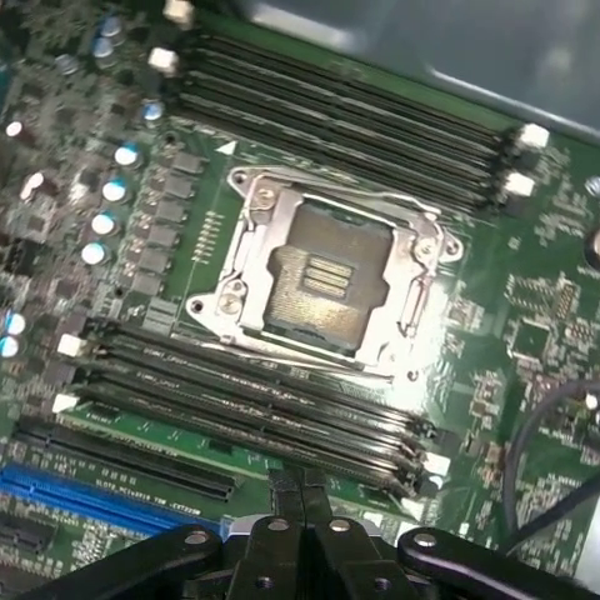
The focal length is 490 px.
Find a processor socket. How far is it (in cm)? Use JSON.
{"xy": [329, 271], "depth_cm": 20.3}
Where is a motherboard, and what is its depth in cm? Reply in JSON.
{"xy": [248, 253], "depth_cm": 19.8}
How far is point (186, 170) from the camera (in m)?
0.196
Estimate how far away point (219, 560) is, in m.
0.098
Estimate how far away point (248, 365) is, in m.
0.201
